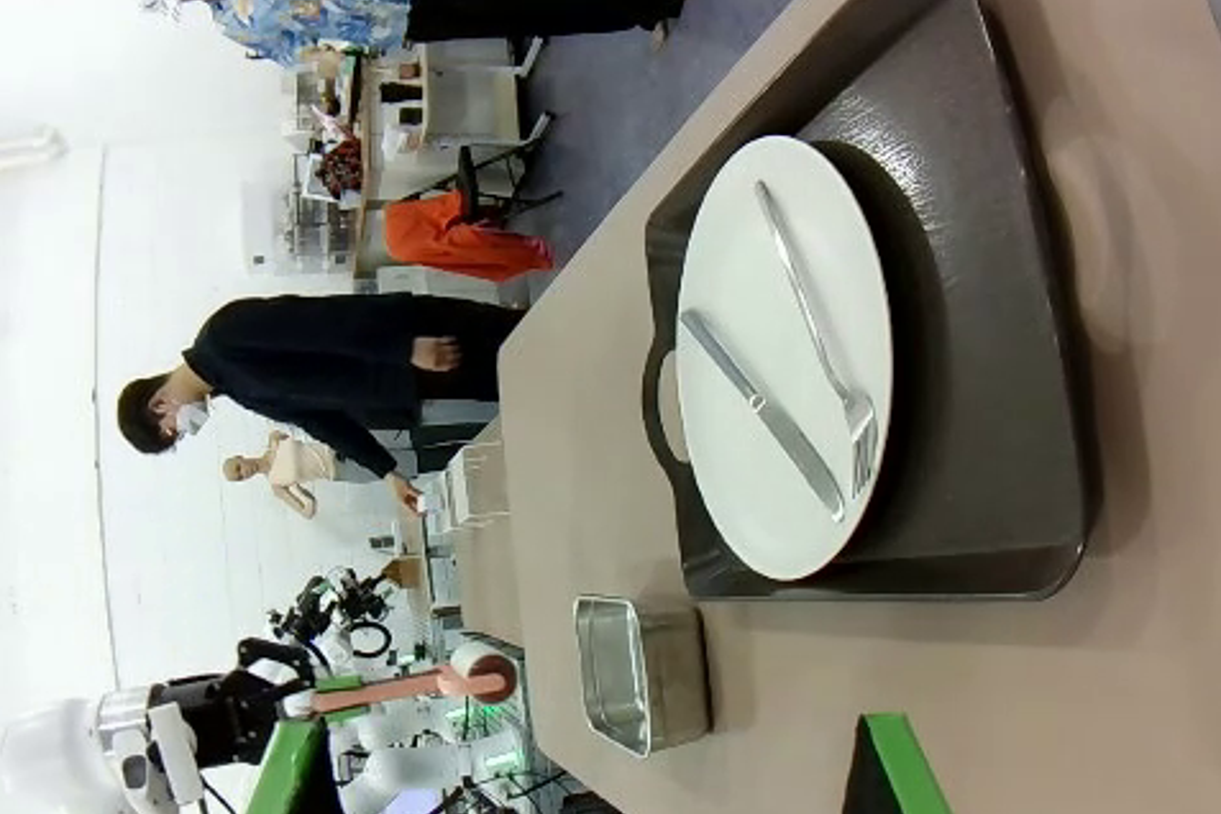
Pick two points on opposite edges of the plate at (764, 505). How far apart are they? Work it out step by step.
Physical size: about 25.6 cm
Edges: (784, 136), (784, 579)
Apparent size = 579 - 136 = 443 px
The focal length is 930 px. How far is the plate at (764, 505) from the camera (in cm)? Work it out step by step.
Depth = focal length * physical size / apparent size = 930 * 25.6 / 443 = 53.7 cm
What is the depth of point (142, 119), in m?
4.054
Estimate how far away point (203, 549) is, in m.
4.168
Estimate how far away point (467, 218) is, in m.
4.106
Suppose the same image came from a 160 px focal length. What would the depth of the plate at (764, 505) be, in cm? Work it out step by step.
Depth = focal length * physical size / apparent size = 160 * 25.6 / 443 = 9.2 cm
